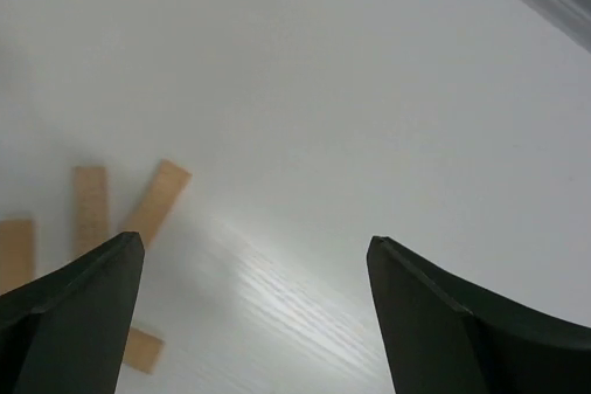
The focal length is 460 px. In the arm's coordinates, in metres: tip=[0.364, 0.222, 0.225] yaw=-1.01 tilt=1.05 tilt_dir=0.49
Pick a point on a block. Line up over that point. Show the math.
Block: at (172, 179)
Where the gripper would land: (217, 263)
Offset right in the image ≈ -0.039 m
Offset up in the image ≈ 0.068 m
Image right, in the arm's axes = (cos(yaw), sin(yaw)) = (cos(-1.01), sin(-1.01)) = (0.532, -0.847)
Image up, in the arm's axes = (-sin(yaw), cos(yaw)) = (0.847, 0.532)
Move = offset right × image right + offset up × image up = -0.039 × (0.532, -0.847) + 0.068 × (0.847, 0.532) = (0.037, 0.069) m
New position = tip + move = (0.364, 0.222) + (0.037, 0.069) = (0.401, 0.291) m
Length of the move = √(0.037² + 0.069²) = 0.078 m
Lined up before the move (within 0.02 m)? 0.078 ≥ 0.02, so no
